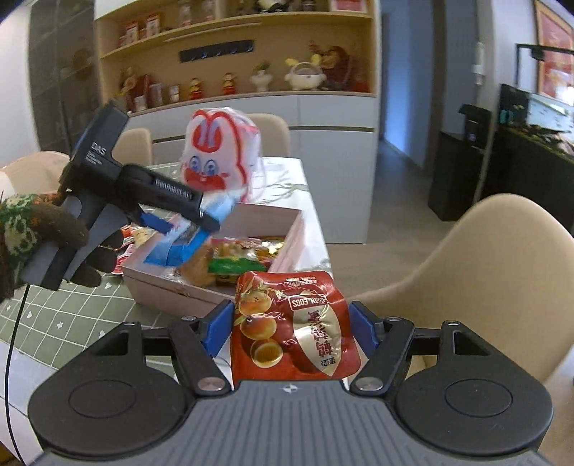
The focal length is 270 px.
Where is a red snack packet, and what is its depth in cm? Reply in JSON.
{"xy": [291, 326], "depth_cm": 11.4}
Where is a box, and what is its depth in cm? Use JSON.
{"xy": [150, 288], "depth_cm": 29.5}
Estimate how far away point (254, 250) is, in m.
0.355
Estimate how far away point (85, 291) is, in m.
0.341
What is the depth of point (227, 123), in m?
0.463
